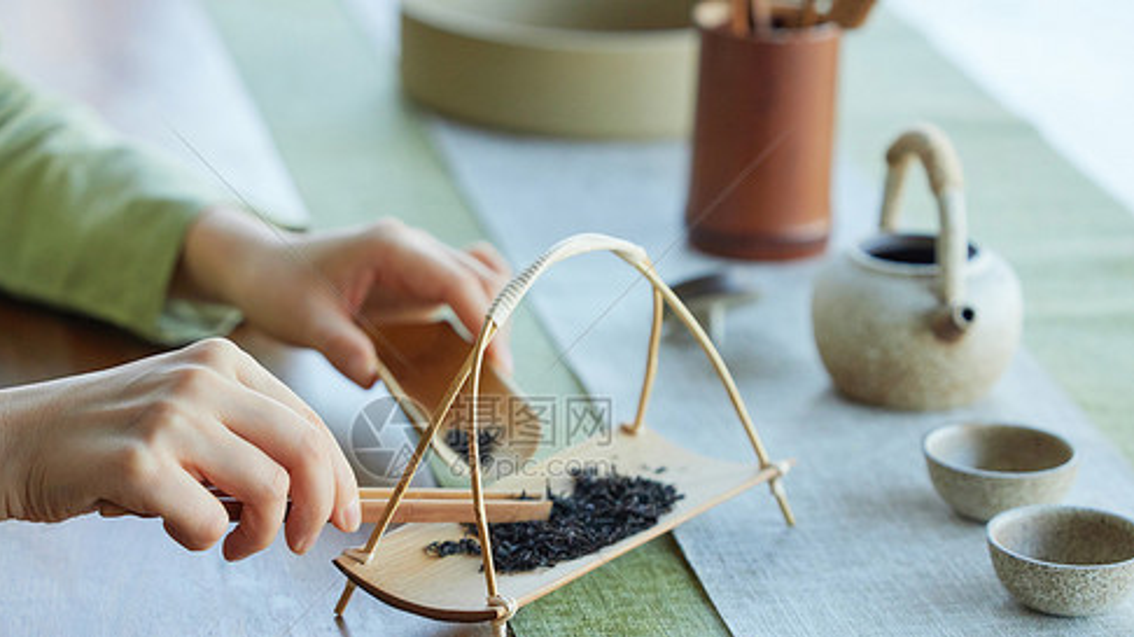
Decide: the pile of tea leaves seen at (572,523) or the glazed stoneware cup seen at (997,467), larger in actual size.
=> the pile of tea leaves
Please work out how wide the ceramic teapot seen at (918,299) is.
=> 0.4 feet
